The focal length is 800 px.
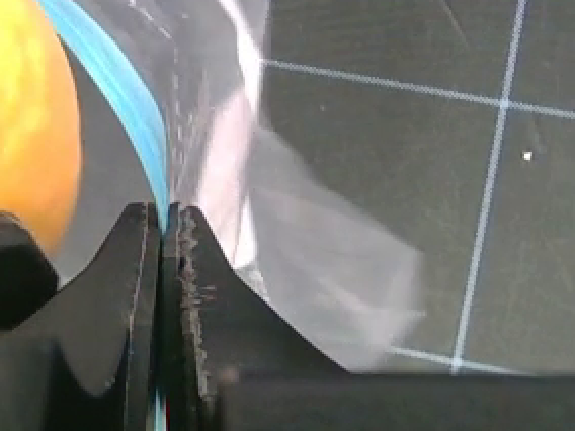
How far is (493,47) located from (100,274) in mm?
269

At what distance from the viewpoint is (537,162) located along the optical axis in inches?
13.42

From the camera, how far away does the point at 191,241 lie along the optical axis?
0.403 feet

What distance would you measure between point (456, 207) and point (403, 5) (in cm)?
8.7

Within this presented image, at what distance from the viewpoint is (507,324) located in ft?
1.131

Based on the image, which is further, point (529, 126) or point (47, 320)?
point (529, 126)

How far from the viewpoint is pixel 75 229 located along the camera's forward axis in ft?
1.111

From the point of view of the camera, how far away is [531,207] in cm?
34.2

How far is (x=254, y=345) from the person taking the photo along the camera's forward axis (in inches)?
3.40

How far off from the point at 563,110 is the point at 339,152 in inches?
3.66

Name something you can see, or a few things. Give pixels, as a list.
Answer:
- thin teal-blue zipper strip (106, 81)

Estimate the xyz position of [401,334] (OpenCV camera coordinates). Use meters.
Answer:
(0.046, 0.048, 0.344)

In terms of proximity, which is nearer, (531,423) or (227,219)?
(531,423)

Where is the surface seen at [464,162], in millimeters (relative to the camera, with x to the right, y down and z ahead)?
(72, -23, 340)

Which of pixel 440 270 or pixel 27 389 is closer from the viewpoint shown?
pixel 27 389

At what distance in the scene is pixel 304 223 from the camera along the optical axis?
1.109 ft

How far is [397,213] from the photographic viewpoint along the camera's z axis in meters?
0.341
